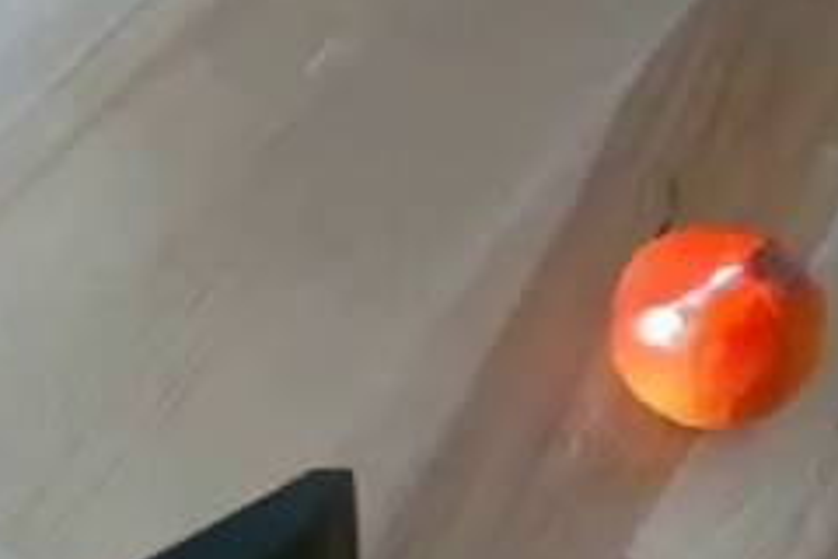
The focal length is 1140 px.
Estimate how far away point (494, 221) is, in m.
0.187
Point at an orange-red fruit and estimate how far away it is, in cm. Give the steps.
Pixel: (721, 298)
Opposite edges: (612, 328), (822, 328)
Size in pixels = 822 - 612 = 210 px
Actual size ≈ 3.0 cm
Depth = focal length × actual size / size in pixels = 1140 × 3.0 / 210 = 16.3 cm
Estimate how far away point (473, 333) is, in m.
0.178
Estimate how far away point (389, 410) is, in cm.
17.1
